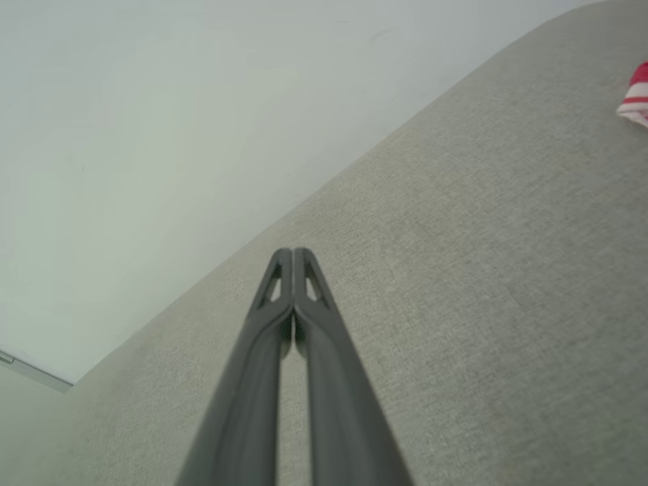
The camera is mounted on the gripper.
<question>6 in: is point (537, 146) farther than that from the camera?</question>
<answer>yes</answer>
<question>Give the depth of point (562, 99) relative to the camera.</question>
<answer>0.266 m</answer>
